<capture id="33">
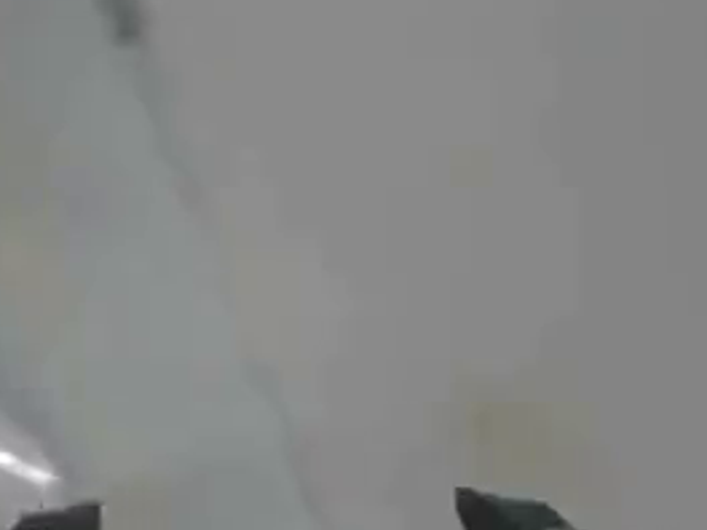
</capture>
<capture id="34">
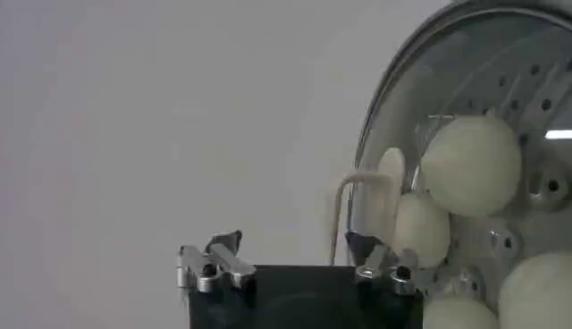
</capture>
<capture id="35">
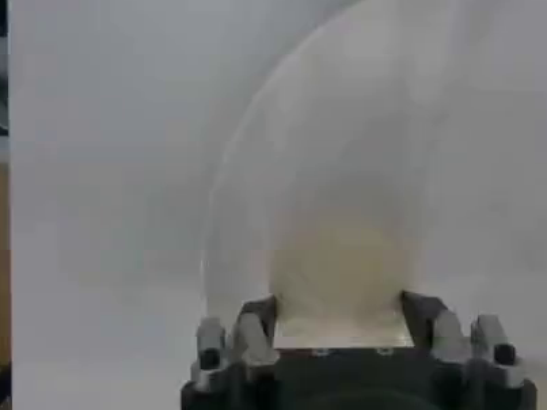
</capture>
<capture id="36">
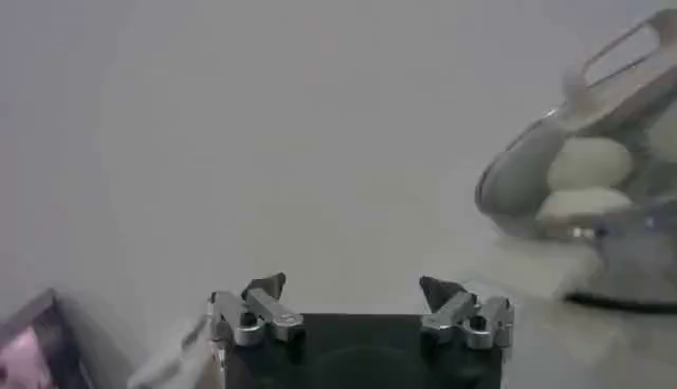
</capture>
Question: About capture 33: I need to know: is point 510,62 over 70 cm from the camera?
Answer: Nope.

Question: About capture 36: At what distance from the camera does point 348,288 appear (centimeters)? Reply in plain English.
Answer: Maybe 66.1 cm.

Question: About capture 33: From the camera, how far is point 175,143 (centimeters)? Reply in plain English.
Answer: Around 58.1 cm.

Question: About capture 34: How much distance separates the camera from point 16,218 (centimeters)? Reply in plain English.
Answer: Around 48.2 cm.

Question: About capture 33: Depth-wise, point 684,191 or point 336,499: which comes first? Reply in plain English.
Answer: Point 684,191.

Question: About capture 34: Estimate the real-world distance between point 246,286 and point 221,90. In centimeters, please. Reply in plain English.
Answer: About 42.2 cm apart.

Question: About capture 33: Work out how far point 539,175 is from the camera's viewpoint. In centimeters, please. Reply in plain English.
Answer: It's 41.2 cm away.

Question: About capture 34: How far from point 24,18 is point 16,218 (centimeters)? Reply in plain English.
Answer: Roughly 31.6 cm.

